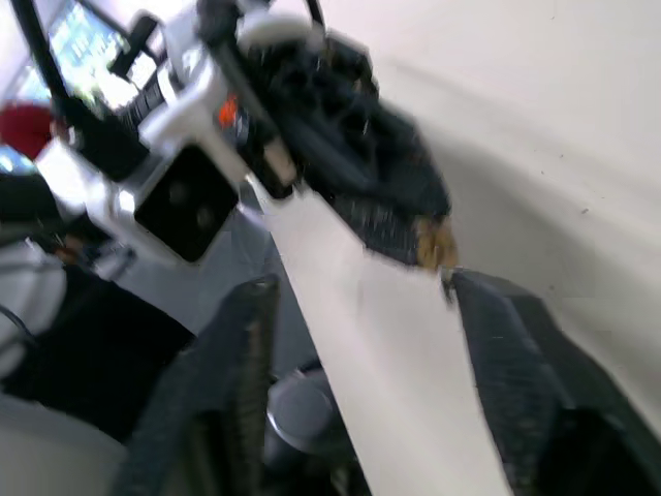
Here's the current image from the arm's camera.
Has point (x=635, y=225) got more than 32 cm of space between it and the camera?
No.
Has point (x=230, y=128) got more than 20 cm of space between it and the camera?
No.
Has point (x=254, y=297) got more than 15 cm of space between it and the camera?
No.
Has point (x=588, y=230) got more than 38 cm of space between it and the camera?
No.
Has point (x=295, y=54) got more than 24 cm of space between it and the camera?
No.
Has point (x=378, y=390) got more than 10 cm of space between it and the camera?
Yes.
